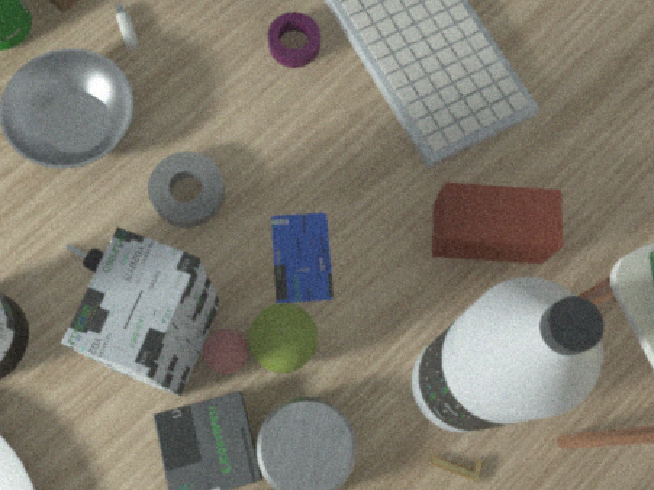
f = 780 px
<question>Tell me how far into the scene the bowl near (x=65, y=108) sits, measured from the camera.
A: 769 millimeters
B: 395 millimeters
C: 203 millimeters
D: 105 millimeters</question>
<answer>A</answer>
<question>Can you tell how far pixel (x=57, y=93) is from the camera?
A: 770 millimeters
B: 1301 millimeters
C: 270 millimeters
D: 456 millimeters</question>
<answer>A</answer>
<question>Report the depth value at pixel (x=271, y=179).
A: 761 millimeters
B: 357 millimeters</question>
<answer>A</answer>
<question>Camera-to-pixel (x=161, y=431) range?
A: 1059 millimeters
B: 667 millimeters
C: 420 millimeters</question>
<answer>B</answer>
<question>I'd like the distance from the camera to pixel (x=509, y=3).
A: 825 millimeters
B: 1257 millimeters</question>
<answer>A</answer>
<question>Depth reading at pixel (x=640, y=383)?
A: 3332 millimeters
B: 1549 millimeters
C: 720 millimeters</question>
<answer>C</answer>
